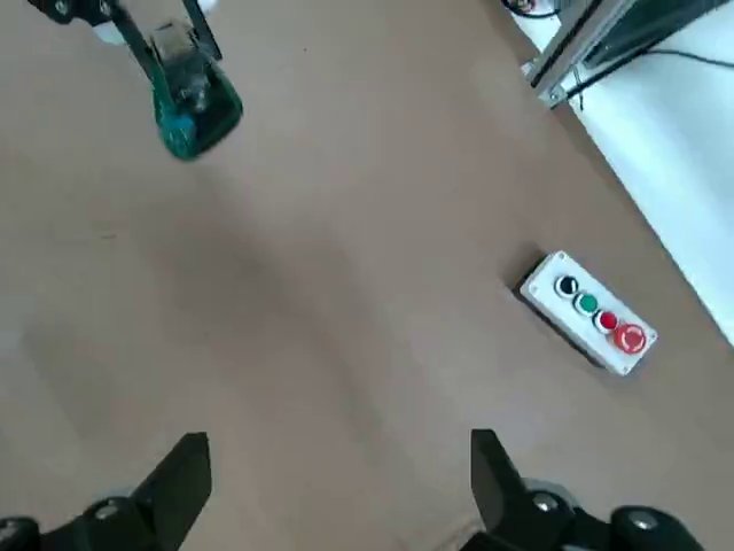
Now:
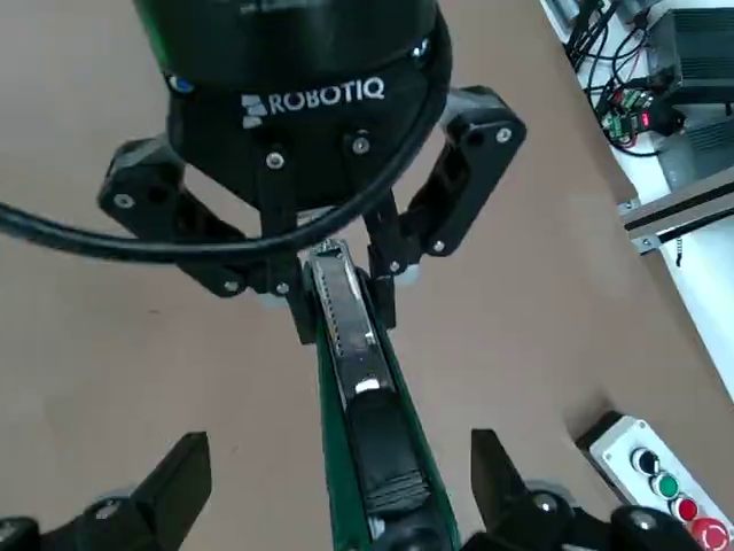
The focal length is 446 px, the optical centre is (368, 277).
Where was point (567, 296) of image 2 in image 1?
[485, 159]
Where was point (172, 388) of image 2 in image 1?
[133, 302]
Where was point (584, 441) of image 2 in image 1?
[517, 286]
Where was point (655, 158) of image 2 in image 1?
[555, 17]
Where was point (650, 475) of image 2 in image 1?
[572, 296]
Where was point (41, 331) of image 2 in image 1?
[4, 272]
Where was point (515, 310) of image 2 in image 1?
[438, 179]
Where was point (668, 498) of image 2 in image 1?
[589, 314]
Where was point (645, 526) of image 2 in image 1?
on the gripper
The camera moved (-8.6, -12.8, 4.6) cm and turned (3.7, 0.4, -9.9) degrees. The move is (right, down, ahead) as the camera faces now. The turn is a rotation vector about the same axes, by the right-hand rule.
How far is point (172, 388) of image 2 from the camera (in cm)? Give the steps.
In image 1: (133, 302)
Lens distortion: small
With the camera's turn undone = (133, 302) rotated by (-3.7, -0.4, 9.9) degrees = (125, 290)
Shift in y = 290 - 388 = -98 px
Pixels from centre = 290 - 277 = 13 px
Depth = (focal length * move down - pixels from centre * move ahead) / shift = (446 * (-12.8) - 13 * 4.6) / (-98) = (-5708.8 - 59.8) / (-98) = -5768.6 / (-98) = 58.9 cm
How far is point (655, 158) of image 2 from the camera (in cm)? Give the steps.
In image 1: (555, 17)
Lens distortion: small
With the camera's turn undone = (555, 17) rotated by (-3.7, -0.4, 9.9) degrees = (583, 89)
Shift in x = 583 - 655 = -72 px
Pixels from centre = 583 - 368 = 215 px
Depth = (focal length * move right - pixels from centre * move ahead) / shift = (446 * (-8.6) - 215 * 4.6) / (-72) = (-3835.6 - 989) / (-72) = -4824.6 / (-72) = 67.0 cm
